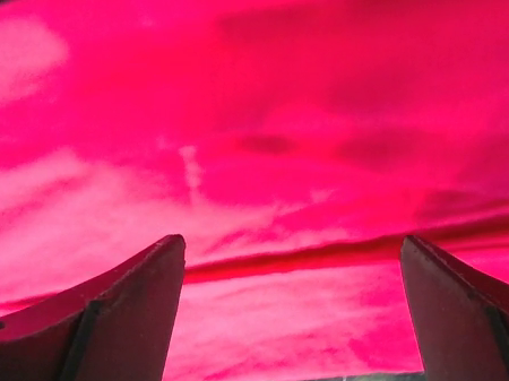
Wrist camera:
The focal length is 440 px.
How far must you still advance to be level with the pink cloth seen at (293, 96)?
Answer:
Roughly 18 mm
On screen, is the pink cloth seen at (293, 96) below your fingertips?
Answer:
No
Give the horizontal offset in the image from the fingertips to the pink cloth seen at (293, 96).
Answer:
Right by 1 mm
